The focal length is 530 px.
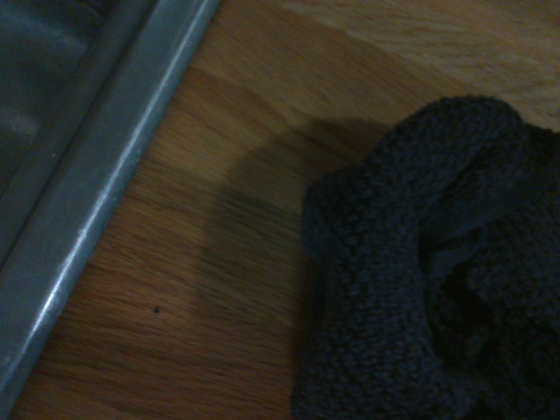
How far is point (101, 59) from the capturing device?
0.242 metres

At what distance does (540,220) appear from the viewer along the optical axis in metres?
0.202

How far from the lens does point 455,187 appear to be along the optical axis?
0.622ft

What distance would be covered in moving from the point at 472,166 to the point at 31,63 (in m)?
0.195

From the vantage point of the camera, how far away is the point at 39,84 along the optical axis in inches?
9.47

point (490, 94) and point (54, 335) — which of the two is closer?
point (54, 335)

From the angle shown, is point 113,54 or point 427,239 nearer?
point 427,239

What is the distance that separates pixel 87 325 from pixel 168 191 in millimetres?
64

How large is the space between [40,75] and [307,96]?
0.122m

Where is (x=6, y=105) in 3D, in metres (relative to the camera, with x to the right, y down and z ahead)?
(-0.121, -0.044, 0.235)

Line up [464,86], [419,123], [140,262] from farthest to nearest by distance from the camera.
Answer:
1. [464,86]
2. [140,262]
3. [419,123]

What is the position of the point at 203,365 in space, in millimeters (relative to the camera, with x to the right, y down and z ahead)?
(-31, 65, 216)

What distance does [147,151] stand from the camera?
0.782 ft

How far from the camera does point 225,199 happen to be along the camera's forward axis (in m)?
0.237

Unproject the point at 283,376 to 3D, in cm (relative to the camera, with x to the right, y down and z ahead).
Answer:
(0.1, 7.0, 21.9)

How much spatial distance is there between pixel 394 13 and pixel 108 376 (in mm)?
220

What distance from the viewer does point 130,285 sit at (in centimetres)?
22.1

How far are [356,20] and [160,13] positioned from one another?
0.322 feet

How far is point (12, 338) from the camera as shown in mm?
198

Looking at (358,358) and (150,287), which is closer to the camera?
(358,358)

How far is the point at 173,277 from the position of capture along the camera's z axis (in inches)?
8.83

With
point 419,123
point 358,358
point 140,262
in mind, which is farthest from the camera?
point 140,262

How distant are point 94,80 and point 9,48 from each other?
0.144 feet
